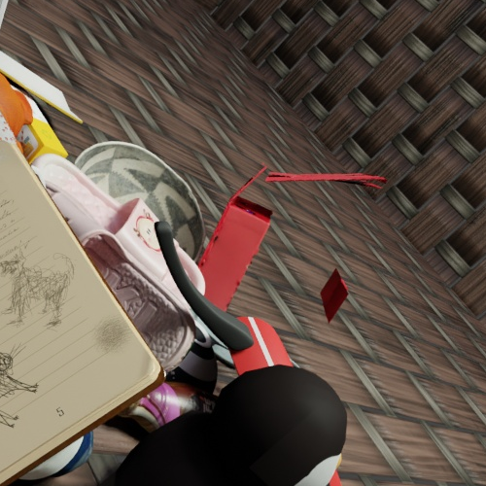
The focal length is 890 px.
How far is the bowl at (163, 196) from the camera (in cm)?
102.5
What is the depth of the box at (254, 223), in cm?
107.1
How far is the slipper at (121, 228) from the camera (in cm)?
90.9
